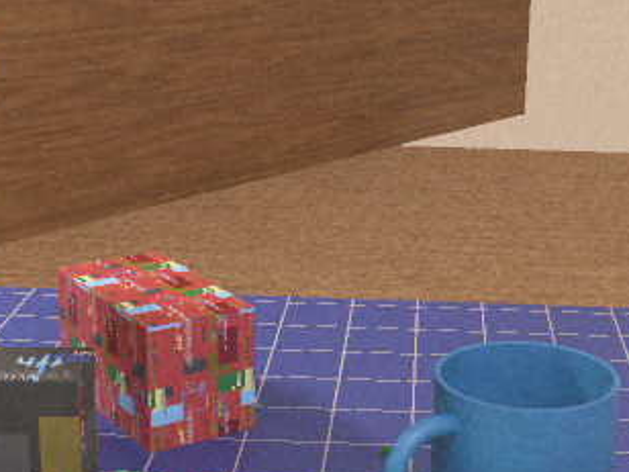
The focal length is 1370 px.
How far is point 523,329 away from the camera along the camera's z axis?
0.920 metres

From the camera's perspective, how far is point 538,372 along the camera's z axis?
674 millimetres

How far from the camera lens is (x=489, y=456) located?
23.76 inches

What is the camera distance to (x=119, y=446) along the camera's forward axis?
744mm

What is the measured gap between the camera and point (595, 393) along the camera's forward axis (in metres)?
0.653

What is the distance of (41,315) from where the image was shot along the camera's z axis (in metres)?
0.943
